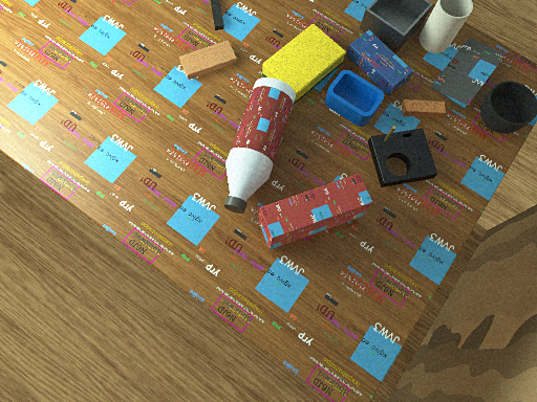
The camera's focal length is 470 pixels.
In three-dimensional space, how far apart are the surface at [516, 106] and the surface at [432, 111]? 14.8 cm
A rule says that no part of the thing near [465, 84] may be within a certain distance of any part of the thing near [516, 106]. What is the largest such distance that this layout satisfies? 1.4 cm
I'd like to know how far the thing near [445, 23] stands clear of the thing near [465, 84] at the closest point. 1.7 cm
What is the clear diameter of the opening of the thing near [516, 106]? 7.1 cm
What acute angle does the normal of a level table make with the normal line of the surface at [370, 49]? 0 deg
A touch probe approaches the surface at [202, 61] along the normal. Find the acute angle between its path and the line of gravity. 0 deg
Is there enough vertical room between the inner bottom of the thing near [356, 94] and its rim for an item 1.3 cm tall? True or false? True
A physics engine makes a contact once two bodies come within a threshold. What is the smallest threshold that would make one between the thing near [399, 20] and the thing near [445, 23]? 0.8 cm
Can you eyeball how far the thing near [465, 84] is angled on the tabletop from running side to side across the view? 52 deg
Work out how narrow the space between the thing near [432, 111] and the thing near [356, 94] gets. 3.7 cm
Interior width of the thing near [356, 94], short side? 4.2 cm
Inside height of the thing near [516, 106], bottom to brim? 3.5 cm
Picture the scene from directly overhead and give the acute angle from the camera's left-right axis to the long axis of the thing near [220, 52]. 24 deg
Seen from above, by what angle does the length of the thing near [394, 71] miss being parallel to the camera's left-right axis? 49 deg
